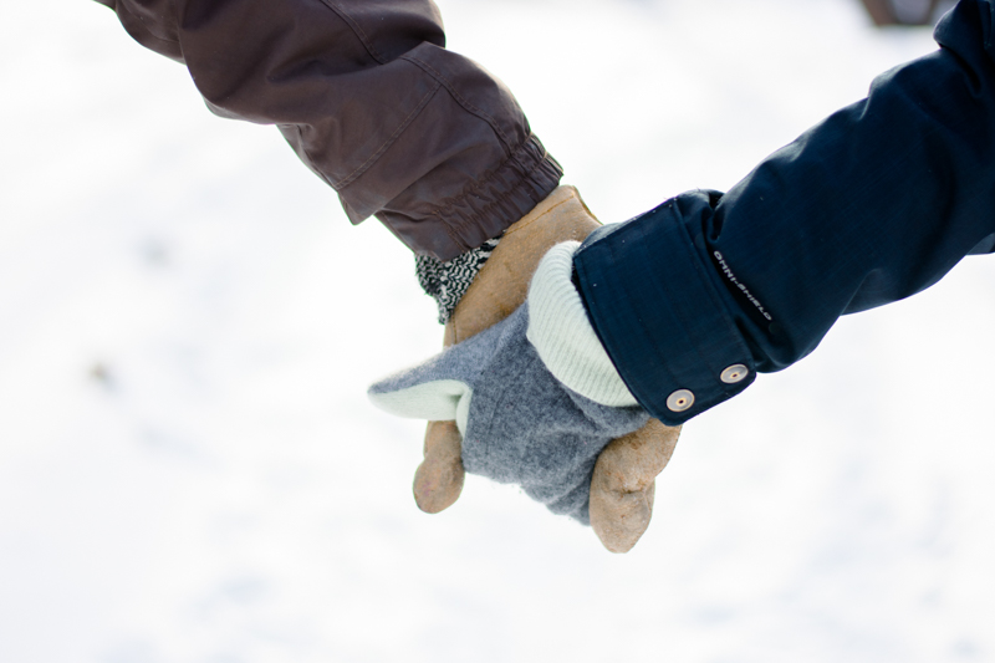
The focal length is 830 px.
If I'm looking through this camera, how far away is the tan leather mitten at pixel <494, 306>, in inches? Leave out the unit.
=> 23.1
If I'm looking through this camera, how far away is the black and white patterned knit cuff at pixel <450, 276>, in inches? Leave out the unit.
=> 23.8
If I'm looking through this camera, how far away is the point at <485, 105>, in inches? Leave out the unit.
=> 22.5
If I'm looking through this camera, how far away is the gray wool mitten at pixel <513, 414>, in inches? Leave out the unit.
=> 21.3
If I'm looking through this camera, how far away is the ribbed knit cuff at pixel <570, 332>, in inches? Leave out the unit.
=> 19.4
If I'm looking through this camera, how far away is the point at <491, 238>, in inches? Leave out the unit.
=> 23.0
